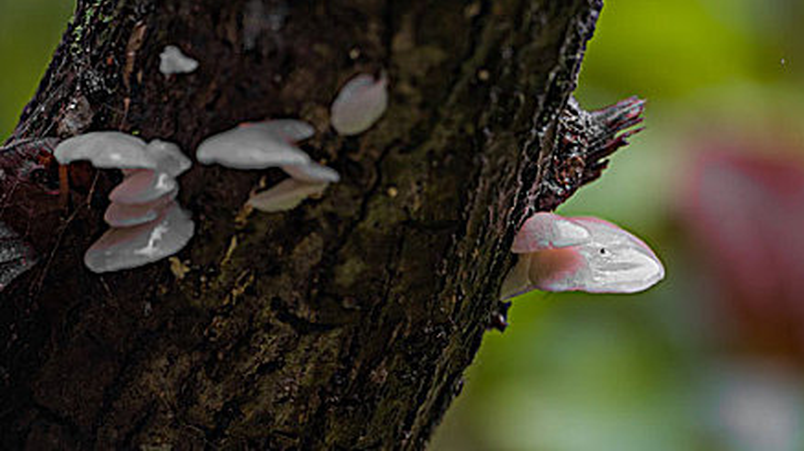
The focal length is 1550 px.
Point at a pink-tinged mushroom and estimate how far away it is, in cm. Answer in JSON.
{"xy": [584, 261], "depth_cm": 29.7}
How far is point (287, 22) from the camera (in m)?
0.248
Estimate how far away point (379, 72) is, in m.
0.247
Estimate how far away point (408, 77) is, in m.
0.248
